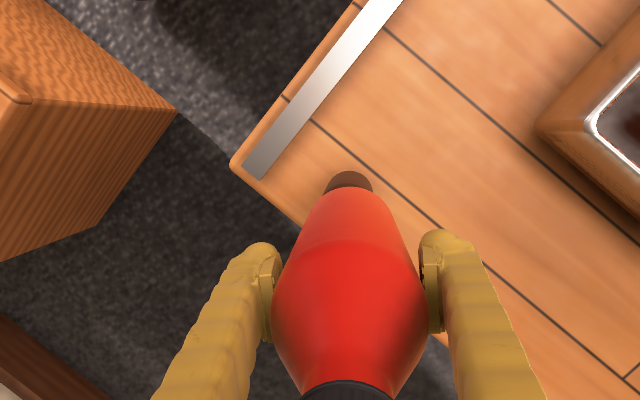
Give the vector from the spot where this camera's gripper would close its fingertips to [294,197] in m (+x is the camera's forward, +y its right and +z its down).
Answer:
(0.351, -0.049, -0.043)

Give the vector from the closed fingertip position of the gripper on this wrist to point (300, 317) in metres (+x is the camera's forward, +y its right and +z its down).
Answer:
(-0.069, -0.023, 0.003)

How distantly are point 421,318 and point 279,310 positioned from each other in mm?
56

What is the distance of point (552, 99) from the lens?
20.98 inches

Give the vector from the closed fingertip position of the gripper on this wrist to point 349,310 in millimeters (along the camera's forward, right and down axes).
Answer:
(-76, -6, -2)

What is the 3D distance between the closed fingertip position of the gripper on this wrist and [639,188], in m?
0.365

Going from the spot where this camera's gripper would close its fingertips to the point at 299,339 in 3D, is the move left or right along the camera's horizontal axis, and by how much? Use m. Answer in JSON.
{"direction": "left", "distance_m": 0.023}

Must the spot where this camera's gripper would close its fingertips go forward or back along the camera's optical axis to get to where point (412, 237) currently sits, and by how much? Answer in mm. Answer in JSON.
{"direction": "forward", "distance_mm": 346}

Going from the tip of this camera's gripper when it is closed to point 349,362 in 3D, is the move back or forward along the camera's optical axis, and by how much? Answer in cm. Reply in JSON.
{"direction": "back", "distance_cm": 9.7}

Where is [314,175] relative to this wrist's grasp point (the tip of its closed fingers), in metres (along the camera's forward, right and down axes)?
(0.344, -0.023, -0.071)

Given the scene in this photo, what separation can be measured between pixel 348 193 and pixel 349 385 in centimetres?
20.2

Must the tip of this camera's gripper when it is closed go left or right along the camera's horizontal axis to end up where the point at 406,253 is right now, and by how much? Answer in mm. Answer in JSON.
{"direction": "right", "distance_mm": 26}

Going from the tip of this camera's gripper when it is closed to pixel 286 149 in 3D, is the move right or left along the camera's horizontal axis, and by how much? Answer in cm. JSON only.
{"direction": "left", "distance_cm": 5.9}

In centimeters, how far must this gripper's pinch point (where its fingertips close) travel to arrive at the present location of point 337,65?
36.1

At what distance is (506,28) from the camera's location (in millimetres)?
524

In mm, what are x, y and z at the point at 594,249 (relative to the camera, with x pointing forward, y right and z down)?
(558, 344, 62)

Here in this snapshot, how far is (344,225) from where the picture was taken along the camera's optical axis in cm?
21.7

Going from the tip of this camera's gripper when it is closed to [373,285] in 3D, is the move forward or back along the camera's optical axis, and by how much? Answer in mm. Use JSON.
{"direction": "back", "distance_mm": 64}

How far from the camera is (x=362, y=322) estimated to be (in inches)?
5.89

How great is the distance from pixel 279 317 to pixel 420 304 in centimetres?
5.6
